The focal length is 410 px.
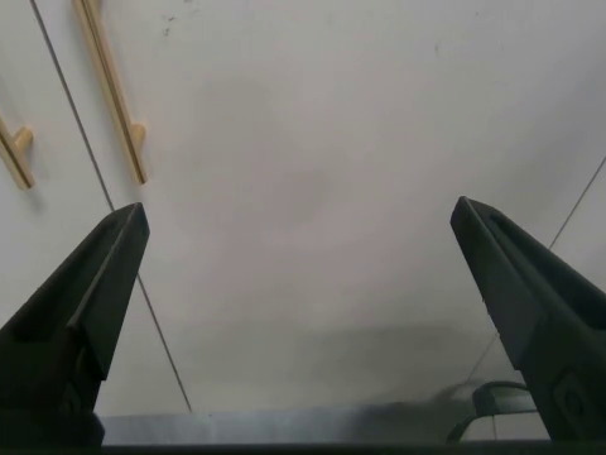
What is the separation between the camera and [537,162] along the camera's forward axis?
33.4 centimetres

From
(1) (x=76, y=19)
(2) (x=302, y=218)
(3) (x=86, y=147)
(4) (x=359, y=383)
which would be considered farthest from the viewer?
(4) (x=359, y=383)

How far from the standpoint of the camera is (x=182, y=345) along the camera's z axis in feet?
1.539

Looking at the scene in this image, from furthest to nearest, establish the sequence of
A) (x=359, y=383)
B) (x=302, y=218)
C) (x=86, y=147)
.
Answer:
(x=359, y=383)
(x=302, y=218)
(x=86, y=147)

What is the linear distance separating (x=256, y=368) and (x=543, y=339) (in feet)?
1.564

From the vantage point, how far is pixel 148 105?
259mm

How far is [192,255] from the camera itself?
14.34 inches

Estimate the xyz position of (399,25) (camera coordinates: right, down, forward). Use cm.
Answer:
(5.6, -11.9, 24.6)

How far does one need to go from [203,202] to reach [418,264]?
0.215 m

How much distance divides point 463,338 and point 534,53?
0.351m

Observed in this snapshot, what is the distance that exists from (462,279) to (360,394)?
0.279 metres

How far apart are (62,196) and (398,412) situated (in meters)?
0.606

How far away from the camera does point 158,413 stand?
59.8cm

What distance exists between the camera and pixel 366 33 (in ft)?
0.810

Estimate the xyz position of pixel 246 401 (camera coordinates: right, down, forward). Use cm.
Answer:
(-8.4, 25.7, 59.8)

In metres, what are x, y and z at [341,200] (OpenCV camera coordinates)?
(0.030, -0.022, 0.338)

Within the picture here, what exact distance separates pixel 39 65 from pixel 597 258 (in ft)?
1.696

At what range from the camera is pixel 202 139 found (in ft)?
0.927

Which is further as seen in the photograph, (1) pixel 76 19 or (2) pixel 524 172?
(2) pixel 524 172

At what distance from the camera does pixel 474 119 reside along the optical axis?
0.980ft

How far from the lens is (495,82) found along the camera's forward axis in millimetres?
281

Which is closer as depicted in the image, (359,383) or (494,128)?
(494,128)
